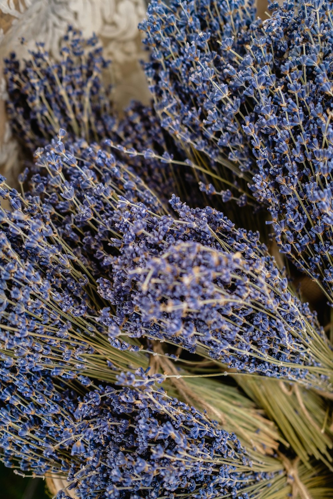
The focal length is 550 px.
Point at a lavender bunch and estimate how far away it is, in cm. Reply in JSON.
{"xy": [59, 92], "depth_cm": 52.3}
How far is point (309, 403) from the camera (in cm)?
51.4
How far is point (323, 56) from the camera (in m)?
0.412
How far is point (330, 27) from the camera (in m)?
0.415
